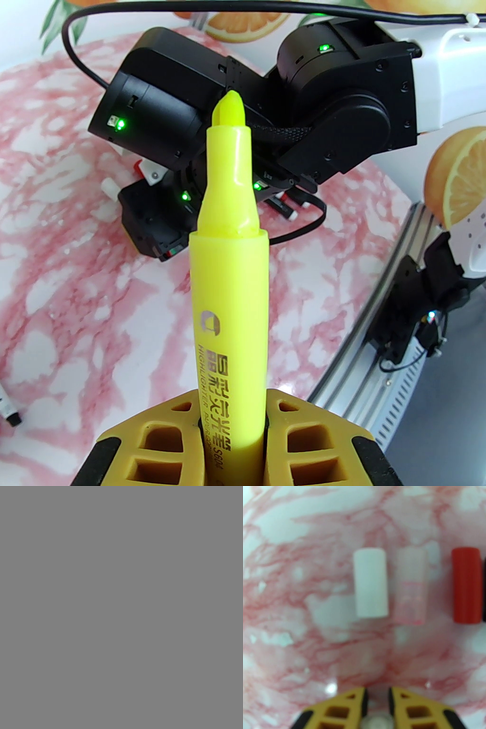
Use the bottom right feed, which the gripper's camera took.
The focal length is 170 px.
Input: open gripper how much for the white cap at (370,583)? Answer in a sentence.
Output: Width-wise, the white cap at (370,583) comes in at 1.5cm.
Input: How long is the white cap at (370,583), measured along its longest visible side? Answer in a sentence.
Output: The real-world length of the white cap at (370,583) comes to approximately 3.2cm.
